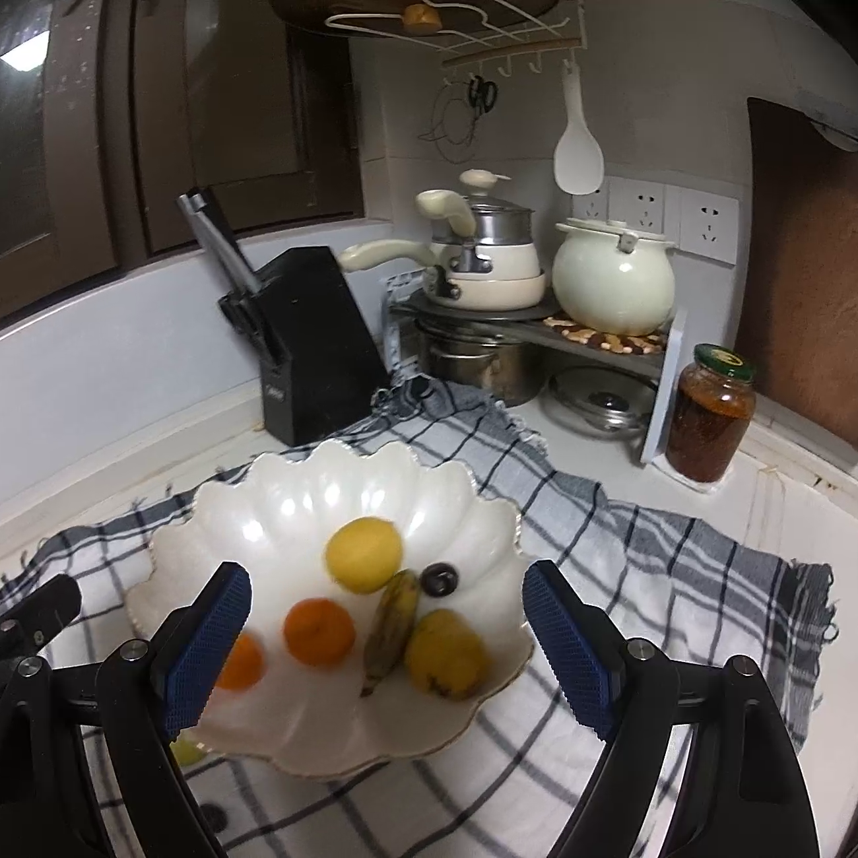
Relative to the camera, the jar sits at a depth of 331 millimetres.
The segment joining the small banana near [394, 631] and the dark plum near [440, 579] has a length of 58 millimetres.
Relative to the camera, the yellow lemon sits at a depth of 284 millimetres.
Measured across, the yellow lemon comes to 60 millimetres.
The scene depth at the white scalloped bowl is 351 millimetres.
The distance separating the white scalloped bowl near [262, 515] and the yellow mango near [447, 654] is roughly 212 millimetres.
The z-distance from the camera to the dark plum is 286 millimetres.
